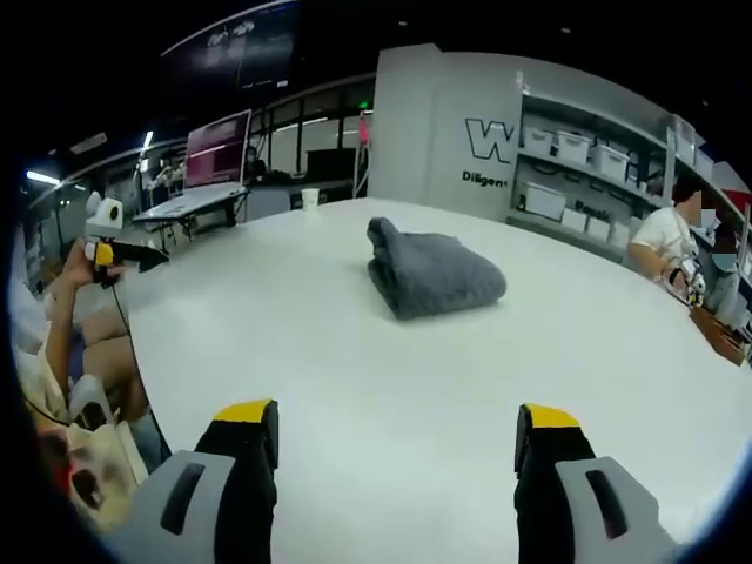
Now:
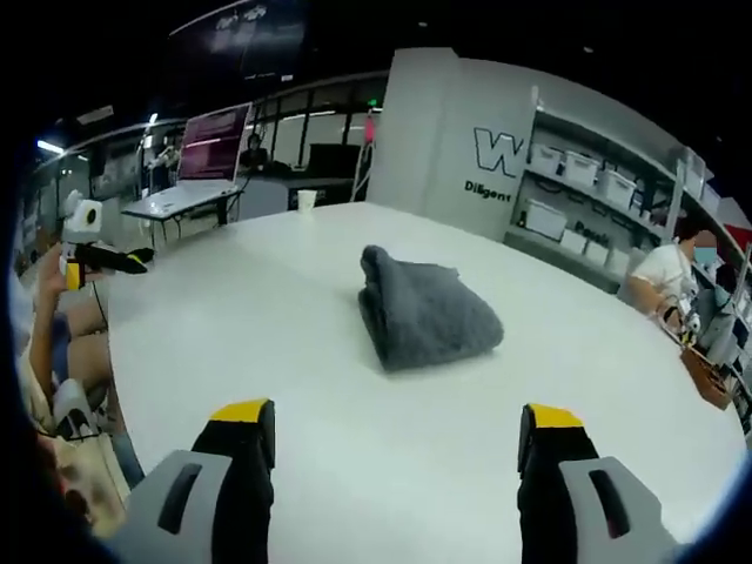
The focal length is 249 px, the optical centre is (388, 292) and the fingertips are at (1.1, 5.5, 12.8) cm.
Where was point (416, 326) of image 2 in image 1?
[423, 279]
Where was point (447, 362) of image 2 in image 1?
[455, 311]
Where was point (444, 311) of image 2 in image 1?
[449, 268]
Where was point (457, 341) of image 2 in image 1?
[463, 288]
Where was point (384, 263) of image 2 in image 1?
[390, 231]
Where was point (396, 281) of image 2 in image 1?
[402, 245]
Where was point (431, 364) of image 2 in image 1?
[441, 313]
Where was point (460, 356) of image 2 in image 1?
[466, 305]
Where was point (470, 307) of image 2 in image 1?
[473, 264]
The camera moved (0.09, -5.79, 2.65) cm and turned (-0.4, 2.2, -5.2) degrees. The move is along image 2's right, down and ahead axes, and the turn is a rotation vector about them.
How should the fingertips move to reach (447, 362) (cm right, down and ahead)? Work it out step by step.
Same point in image 1: (455, 311)
Lens distortion: small
Corrected for the turn = (455, 311) rotated by (0.4, -2.2, 5.2) degrees = (443, 315)
Shift in y = 315 − 362 = -47 px
Pixels from centre = 315 − 292 = 23 px
Depth = (focal length × move down − pixels from centre × move ahead) ÷ shift = (249 × (-5.79) − 23 × 2.65) ÷ (-47) = (-1441.71 − 60.95) ÷ (-47) = -1502.66 ÷ (-47) = 32.0 cm
Right of the camera ≈ 7.8 cm
Down from the camera ≈ 9.4 cm
Offset = (right, down, depth) − fingertips = (7.8, 9.4, 32.0) − (1.1, 5.5, 12.8) = (6.7, 3.9, 19.2) cm
If I closed now, would that point be between the fingertips? no
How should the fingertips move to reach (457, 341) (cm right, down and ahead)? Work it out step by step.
Same point in image 1: (463, 288)
Lens distortion: small
Corrected for the turn = (463, 288) rotated by (0.4, -2.2, 5.2) degrees = (453, 293)
Shift in y = 293 − 341 = -48 px
Pixels from centre = 293 − 292 = 1 px
Depth = (focal length × move down − pixels from centre × move ahead) ÷ shift = (249 × (-5.79) − 1 × 2.65) ÷ (-48) = (-1441.71 − 2.65) ÷ (-48) = -1444.36 ÷ (-48) = 30.1 cm
Right of the camera ≈ 8.6 cm
Down from the camera ≈ 6.1 cm
Offset = (right, down, depth) − fingertips = (8.6, 6.1, 30.1) − (1.1, 5.5, 12.8) = (7.5, 0.6, 17.3) cm
If I closed now, would that point be between the fingertips? no
